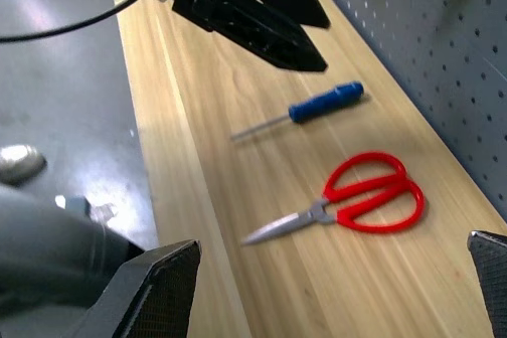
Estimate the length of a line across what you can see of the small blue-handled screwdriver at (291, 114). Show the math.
Actual span ≈ 15.2 cm
Edges: (231, 137), (362, 88)
Apparent span = √((362 − 231)² + (137 − 88)²) = 140 px
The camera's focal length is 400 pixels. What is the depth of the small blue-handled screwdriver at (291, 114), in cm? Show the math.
Distance from the camera = focal length × actual span / apparent span = 400 × 15.2 / 140 = 43.4 cm
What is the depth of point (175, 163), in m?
0.392
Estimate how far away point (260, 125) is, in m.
0.416
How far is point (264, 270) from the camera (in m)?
0.324
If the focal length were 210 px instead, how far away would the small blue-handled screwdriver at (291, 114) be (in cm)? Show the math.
Distance from the camera = focal length × actual span / apparent span = 210 × 15.2 / 140 = 22.8 cm
